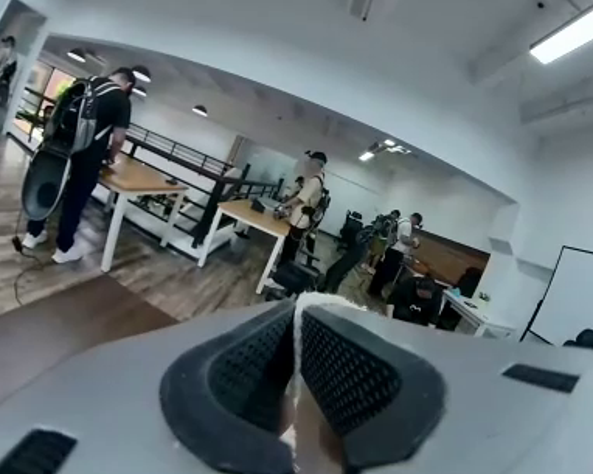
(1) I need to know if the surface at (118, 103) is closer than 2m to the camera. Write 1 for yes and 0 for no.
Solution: 1
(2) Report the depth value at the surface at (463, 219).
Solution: 3.6m
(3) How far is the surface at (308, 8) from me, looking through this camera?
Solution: 1.9m
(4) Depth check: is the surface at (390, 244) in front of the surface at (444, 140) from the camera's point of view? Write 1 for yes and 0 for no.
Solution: 0
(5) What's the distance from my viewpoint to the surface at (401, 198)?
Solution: 5.1m
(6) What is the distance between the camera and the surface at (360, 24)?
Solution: 1.9m
